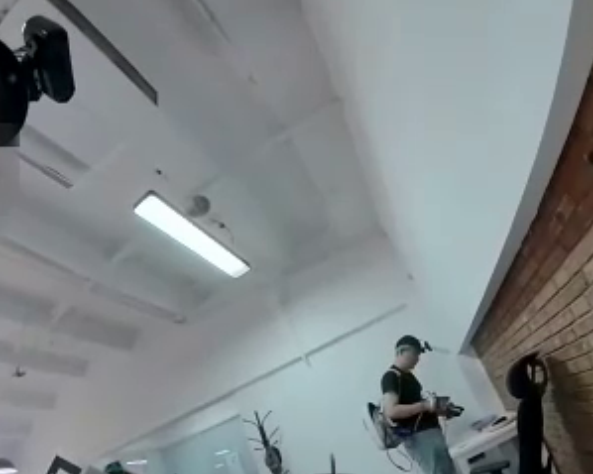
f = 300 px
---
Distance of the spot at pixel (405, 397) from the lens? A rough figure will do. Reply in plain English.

About 1.9 m from the camera.

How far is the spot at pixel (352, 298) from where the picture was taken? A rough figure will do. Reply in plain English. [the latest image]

Maybe 3.2 m.

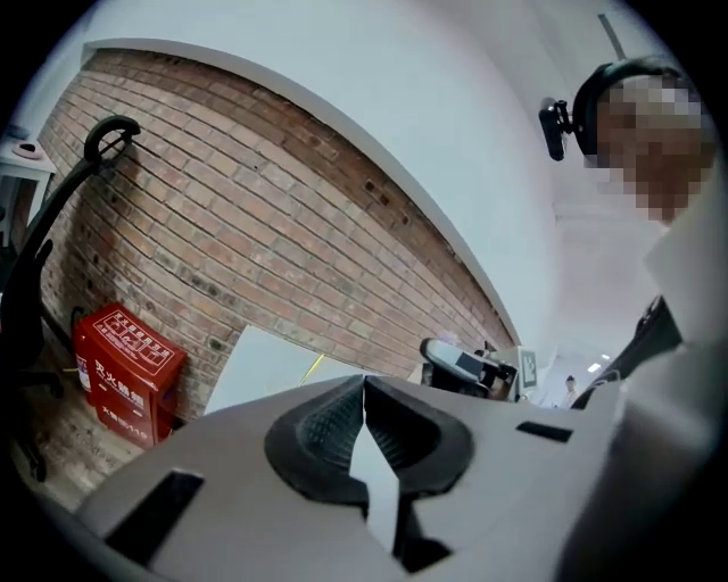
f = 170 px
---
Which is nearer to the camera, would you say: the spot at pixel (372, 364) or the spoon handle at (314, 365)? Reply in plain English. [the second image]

Closer: the spoon handle at (314, 365)

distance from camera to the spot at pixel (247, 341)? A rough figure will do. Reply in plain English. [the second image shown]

Roughly 0.4 m.

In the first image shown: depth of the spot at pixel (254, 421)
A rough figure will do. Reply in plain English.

Estimated at 2.9 m.

